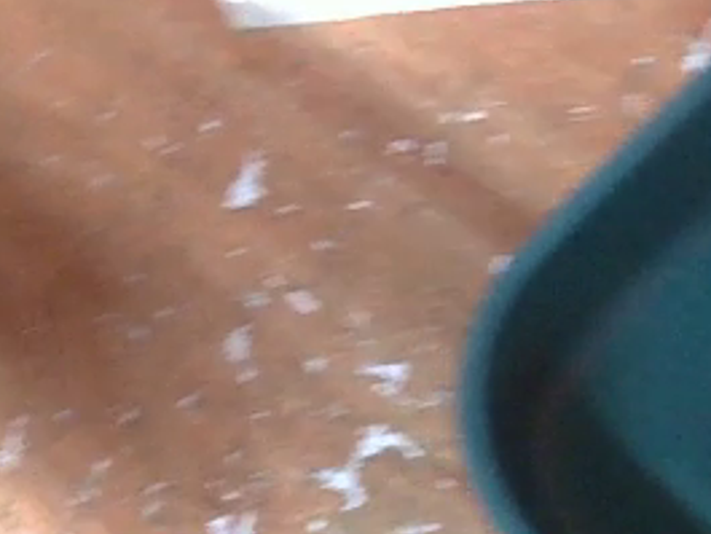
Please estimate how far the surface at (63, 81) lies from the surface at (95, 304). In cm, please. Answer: I get 8.2 centimeters.
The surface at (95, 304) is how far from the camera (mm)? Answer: Somewhere near 322 millimeters.
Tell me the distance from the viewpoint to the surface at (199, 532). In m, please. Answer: 0.290 meters or so.
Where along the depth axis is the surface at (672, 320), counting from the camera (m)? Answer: Roughly 0.280 meters from the viewpoint.
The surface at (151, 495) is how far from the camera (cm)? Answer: Depth: 29.6 centimeters.
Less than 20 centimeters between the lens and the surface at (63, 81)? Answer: no
